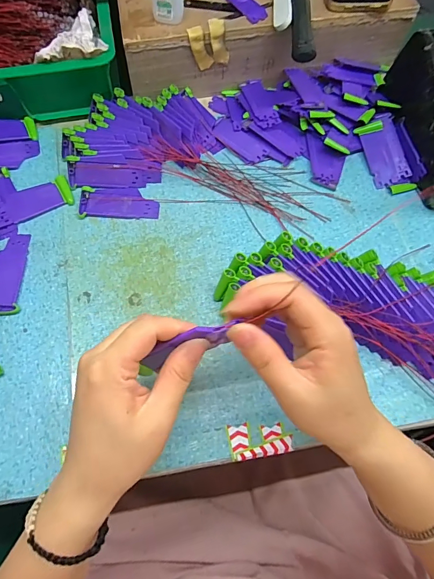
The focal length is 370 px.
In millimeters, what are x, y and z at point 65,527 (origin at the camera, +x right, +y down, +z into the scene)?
(-87, 134, 224)

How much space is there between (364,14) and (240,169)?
0.230m

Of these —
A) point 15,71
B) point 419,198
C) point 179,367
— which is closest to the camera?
point 179,367

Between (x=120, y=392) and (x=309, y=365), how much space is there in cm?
11.4

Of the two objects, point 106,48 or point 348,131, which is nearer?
point 106,48

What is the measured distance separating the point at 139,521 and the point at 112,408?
320 mm

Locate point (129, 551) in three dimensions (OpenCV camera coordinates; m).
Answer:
(-0.100, 0.289, 0.449)

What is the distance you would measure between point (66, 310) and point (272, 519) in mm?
344

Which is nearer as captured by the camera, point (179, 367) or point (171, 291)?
point (179, 367)

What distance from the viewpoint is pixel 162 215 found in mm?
406

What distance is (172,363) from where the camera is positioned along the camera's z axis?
238mm

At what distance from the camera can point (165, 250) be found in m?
0.391

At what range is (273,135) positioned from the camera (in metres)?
0.440

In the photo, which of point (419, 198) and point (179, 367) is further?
point (419, 198)

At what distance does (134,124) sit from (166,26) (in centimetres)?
11.5

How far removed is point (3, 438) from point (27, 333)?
0.294 feet

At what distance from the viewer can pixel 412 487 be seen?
0.262 m

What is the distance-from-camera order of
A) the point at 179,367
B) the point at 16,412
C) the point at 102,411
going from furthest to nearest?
the point at 16,412 → the point at 179,367 → the point at 102,411

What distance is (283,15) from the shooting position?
383 millimetres

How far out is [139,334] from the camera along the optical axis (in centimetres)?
22.5

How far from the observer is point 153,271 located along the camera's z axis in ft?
1.257

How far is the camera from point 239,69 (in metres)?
0.446

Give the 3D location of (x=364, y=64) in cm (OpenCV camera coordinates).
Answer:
(19.0, -29.1, 46.4)
